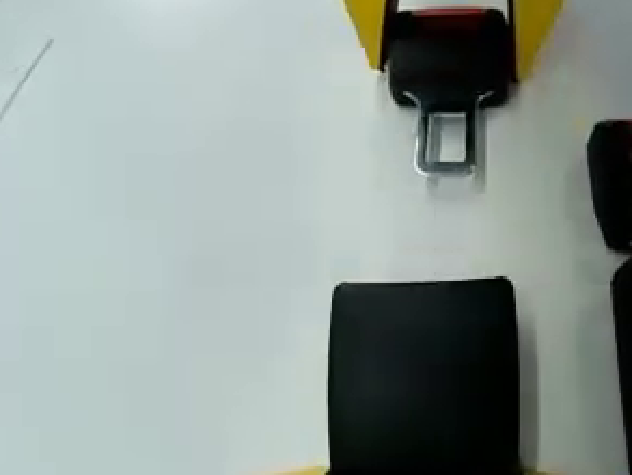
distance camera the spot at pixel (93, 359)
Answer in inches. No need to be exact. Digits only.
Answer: 7
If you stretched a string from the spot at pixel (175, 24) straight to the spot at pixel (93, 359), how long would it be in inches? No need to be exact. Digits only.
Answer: 8
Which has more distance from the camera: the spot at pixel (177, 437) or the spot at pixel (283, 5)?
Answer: spot at pixel (283, 5)
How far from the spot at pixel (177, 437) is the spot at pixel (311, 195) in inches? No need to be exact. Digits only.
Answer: 4
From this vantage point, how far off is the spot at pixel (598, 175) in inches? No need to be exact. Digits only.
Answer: 5
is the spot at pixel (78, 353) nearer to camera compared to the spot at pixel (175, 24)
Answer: yes
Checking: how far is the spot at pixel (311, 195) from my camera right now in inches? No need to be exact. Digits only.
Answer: 7
